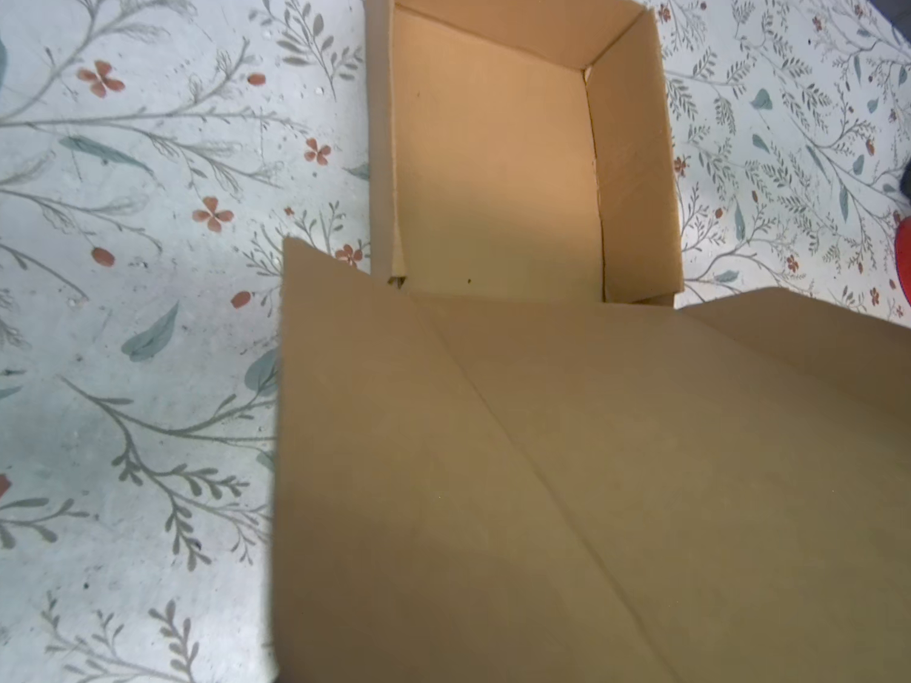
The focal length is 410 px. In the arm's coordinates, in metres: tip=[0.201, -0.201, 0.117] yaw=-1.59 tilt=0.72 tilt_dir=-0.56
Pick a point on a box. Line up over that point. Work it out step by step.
Box: pixel (527, 202)
Spot straight below the gripper: (371, 498)
Error right in the picture ~ 0.086 m
Error up in the picture ~ 0.151 m
Picture right, in the arm's axes = (cos(yaw), sin(yaw)) = (cos(-1.59), sin(-1.59)) = (-0.019, -1.000)
Picture up, in the arm's axes = (-sin(yaw), cos(yaw)) = (1.000, -0.019)
Move = error right * picture right + error up * picture up = 0.086 * (-0.019, -1.000) + 0.151 * (1.000, -0.019) = (0.149, -0.089) m
New position = tip + move = (0.201, -0.201) + (0.149, -0.089) = (0.350, -0.290) m
Distance to move = sqrt(0.149**2 + (-0.089)**2) = 0.174 m
Lined up already (within 0.02 m)? 0.174 >= 0.02, so no
